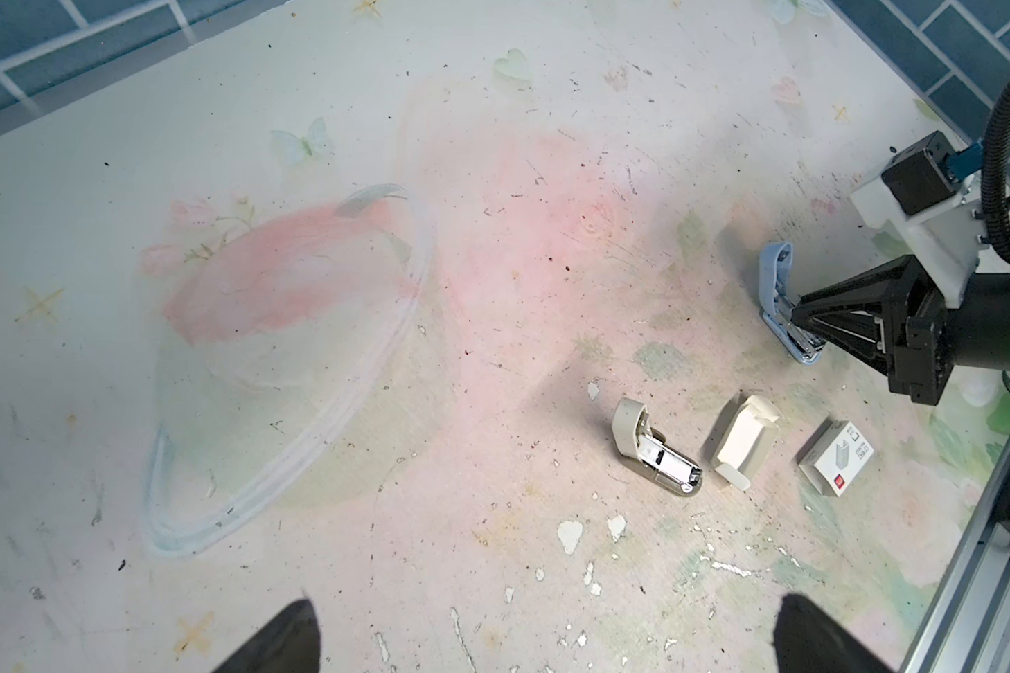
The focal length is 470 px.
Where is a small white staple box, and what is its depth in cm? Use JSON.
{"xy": [841, 453], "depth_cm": 37.5}
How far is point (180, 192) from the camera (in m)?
0.338
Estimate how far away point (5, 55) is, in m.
0.327
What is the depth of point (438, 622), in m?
0.299
